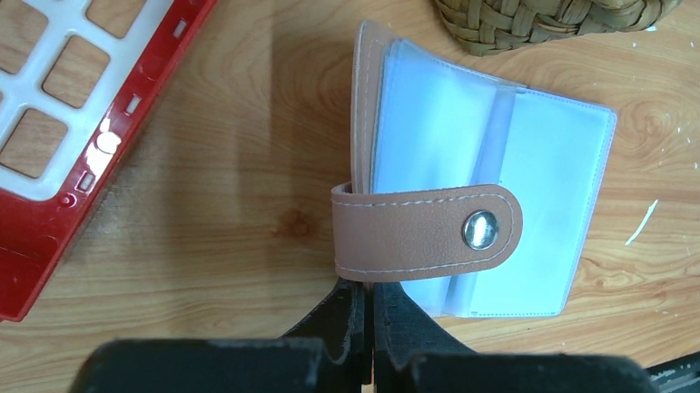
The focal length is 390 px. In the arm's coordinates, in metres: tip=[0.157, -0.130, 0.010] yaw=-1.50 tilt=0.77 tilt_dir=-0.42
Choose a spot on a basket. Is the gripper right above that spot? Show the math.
Basket: pixel (496, 26)
Going straight down, the gripper lands at: (363, 262)
Error right in the picture ~ 0.033 m
Error up in the picture ~ 0.084 m
Picture right, in the arm's axes = (cos(yaw), sin(yaw)) = (cos(-1.50), sin(-1.50)) = (0.071, -0.997)
Picture up, in the arm's axes = (-sin(yaw), cos(yaw)) = (0.997, 0.071)
Move = error right * picture right + error up * picture up = 0.033 * (0.071, -0.997) + 0.084 * (0.997, 0.071) = (0.086, -0.027) m
Target = tip + move = (0.157, -0.130) + (0.086, -0.027) = (0.243, -0.157) m
Length of the move = sqrt(0.086**2 + (-0.027)**2) = 0.090 m
Lined up (within 0.02 m)? 0.090 >= 0.02, so no
